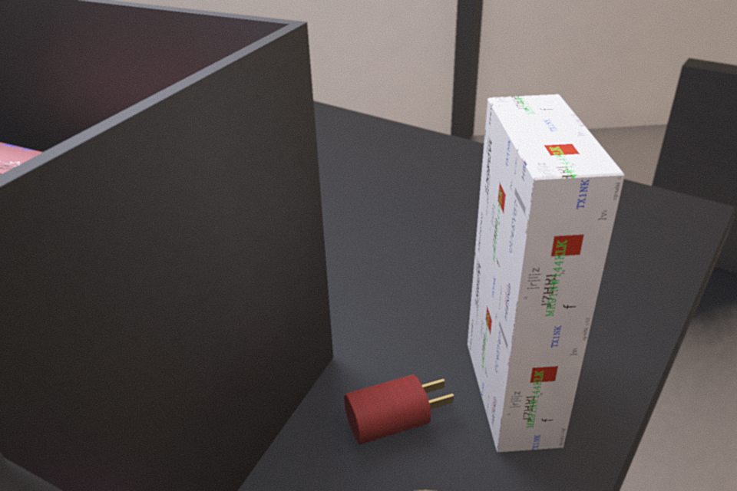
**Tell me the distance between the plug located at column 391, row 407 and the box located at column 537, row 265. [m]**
About 0.128 m.

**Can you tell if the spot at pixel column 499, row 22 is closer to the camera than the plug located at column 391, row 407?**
no

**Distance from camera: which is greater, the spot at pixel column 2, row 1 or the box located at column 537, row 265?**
The spot at pixel column 2, row 1 is deeper.

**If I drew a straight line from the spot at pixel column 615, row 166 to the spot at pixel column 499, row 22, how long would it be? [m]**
It's about 2.507 m.

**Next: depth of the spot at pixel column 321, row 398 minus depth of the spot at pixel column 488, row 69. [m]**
-2.293 m.

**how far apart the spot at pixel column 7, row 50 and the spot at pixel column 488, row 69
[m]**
approx 2.484 m

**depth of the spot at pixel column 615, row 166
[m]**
Around 0.272 m.

